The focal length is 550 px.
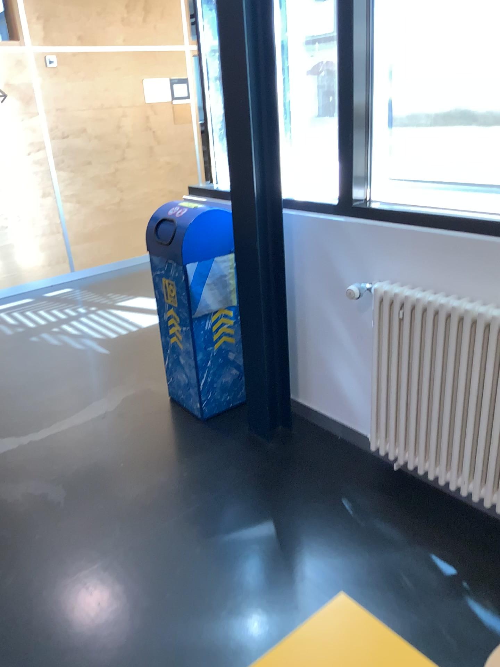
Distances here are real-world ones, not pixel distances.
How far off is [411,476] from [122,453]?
1.34 meters

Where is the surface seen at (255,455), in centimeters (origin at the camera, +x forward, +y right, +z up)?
(260, 3, -61)

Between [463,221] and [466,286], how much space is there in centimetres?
23

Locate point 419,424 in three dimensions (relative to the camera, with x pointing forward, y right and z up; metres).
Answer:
(2.16, 0.66, -0.38)

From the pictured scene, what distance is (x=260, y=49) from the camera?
2.15 meters

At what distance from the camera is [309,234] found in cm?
247

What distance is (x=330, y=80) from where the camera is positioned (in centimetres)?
211

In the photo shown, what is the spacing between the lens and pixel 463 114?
200 centimetres

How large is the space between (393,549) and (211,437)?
3.53ft

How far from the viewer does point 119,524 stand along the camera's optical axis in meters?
2.22

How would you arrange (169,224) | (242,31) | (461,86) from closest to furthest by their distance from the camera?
(461,86), (242,31), (169,224)

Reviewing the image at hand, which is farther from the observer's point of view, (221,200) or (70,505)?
(221,200)

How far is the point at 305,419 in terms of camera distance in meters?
2.84

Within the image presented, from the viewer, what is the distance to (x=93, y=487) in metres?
2.44

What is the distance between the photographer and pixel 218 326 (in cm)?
282

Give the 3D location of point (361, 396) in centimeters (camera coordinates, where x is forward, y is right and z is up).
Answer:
(247, 50, -31)

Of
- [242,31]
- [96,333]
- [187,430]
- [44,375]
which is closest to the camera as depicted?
[242,31]

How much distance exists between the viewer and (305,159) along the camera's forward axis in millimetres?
2312

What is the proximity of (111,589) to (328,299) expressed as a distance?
1440 mm

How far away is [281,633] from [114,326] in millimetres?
3038

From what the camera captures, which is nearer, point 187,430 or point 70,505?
point 70,505

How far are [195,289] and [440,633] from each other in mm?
1700

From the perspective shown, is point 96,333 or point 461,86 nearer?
point 461,86
